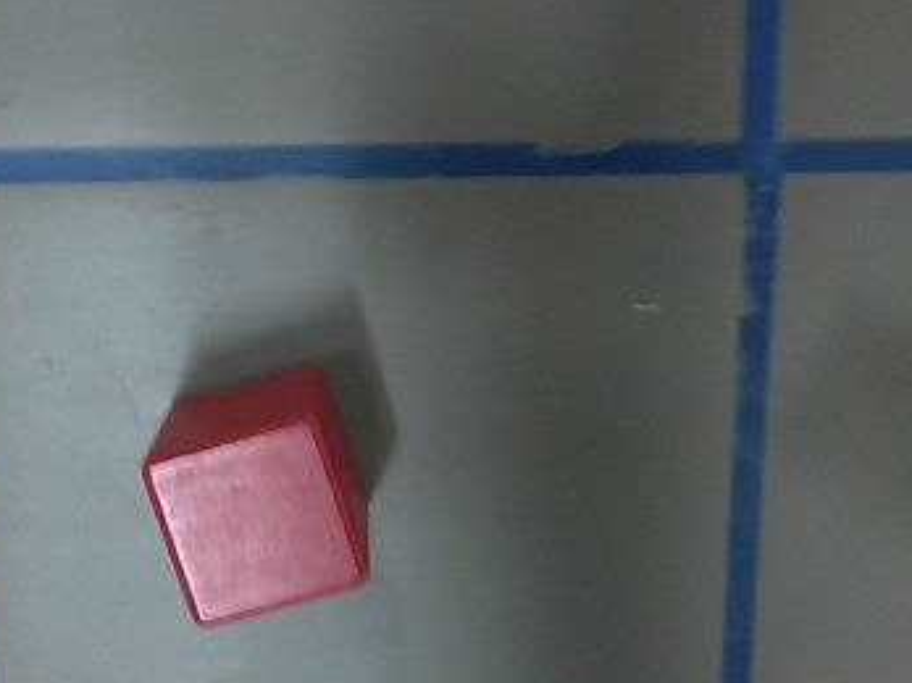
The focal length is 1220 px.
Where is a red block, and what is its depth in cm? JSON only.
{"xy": [253, 479], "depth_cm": 30.5}
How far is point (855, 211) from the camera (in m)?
0.324
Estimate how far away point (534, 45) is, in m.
0.312
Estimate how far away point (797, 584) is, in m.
0.350
